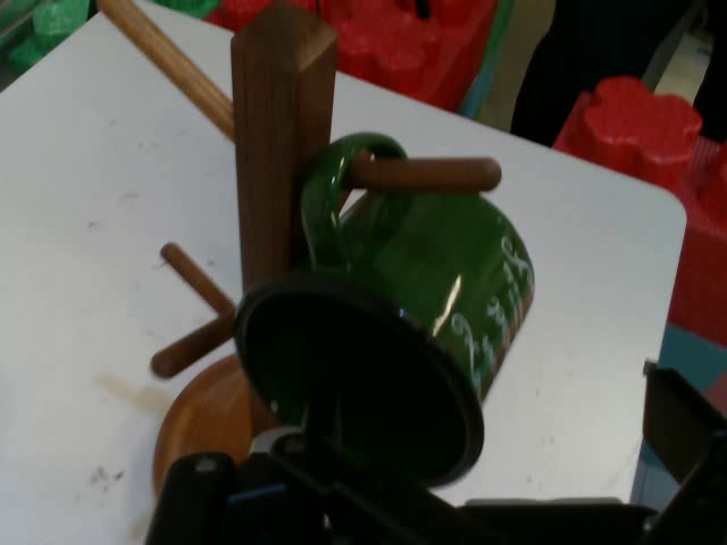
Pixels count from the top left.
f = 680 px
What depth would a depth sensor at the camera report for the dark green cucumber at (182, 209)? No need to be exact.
I can't tell, because I don't see any dark green cucumber.

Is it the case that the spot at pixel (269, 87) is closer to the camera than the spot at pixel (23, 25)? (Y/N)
Y

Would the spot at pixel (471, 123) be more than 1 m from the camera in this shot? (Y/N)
N

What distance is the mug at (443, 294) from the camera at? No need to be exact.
0.21 m

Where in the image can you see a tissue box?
I'd need a view that shows the tissue box, and this one doesn't.

